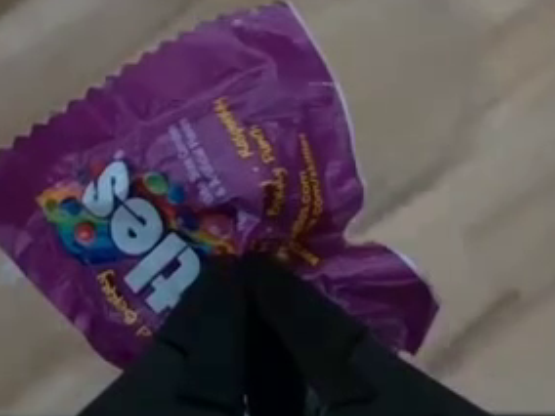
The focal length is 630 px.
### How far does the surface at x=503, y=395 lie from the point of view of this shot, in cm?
26.6 cm

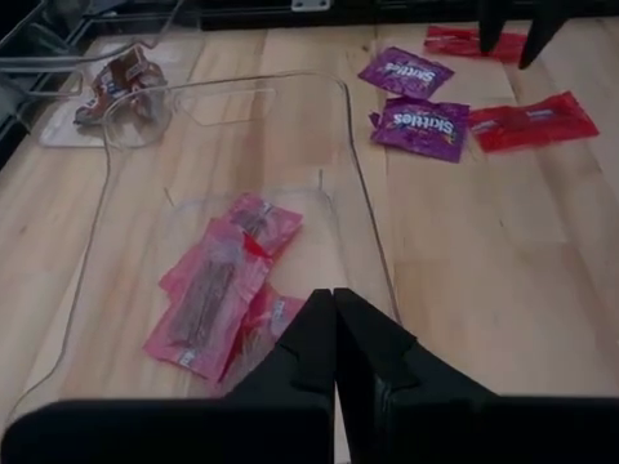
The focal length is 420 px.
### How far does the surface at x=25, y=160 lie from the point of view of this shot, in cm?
41.3 cm

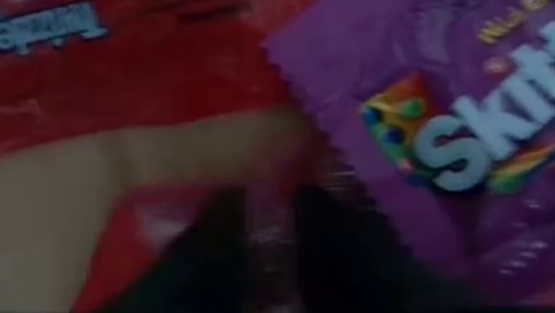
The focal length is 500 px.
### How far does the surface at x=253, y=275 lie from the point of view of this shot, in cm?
10.8 cm

